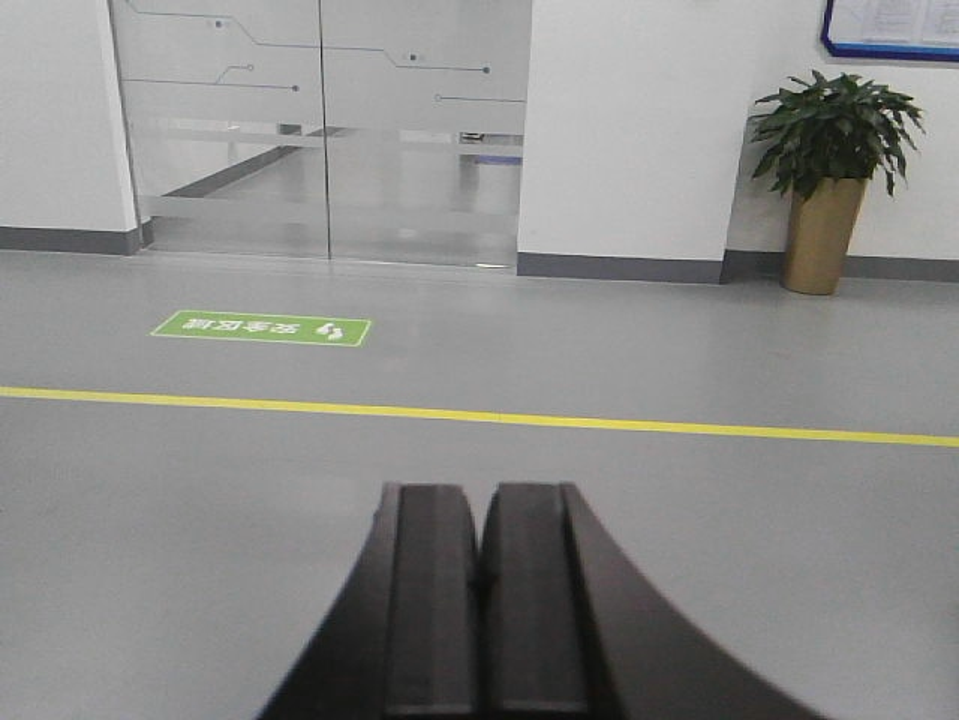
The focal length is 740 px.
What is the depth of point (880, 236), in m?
3.60
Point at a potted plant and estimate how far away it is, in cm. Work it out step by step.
Location: (836, 128)
Edge pixels: (788, 241), (857, 75)
Size in pixels = √((857 − 788)² + (241 − 75)²) = 180 px
Real size ≈ 75.3 cm
Distance from the camera = focal length × real size ÷ size in pixels = 740 × 75.3 ÷ 180 = 309.6 cm
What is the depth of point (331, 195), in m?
3.50
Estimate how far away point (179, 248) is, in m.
3.64
